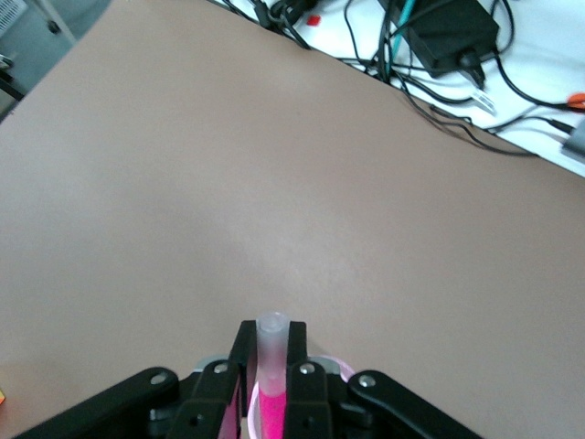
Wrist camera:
camera-to-pink marker at (x=271, y=385) distance (inches): 6.0
camera-to-pixel (x=41, y=101) distance (inches): 24.1
camera-to-pixel (x=314, y=198) distance (inches): 16.8
camera-to-pixel (x=62, y=366) distance (inches): 17.3
camera-to-pixel (x=358, y=187) distance (inches): 16.5
camera-to-pixel (x=249, y=349) distance (inches): 5.4
